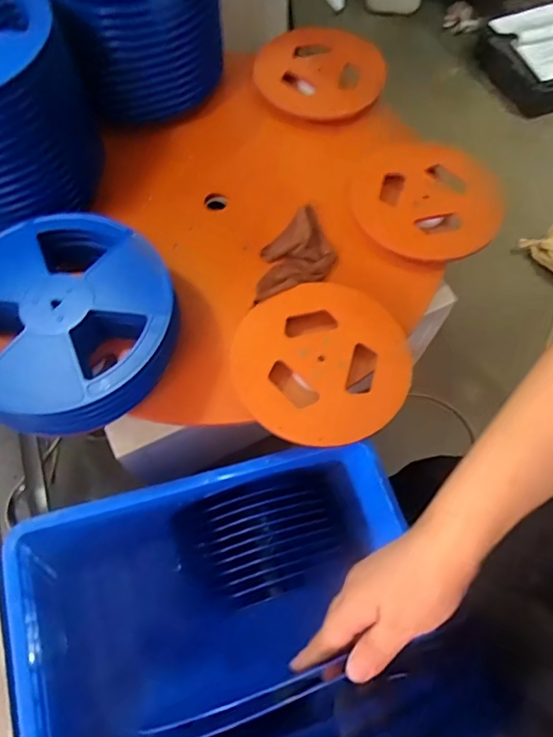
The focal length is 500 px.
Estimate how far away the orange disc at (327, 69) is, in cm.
104.6
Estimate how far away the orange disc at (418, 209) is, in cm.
92.9
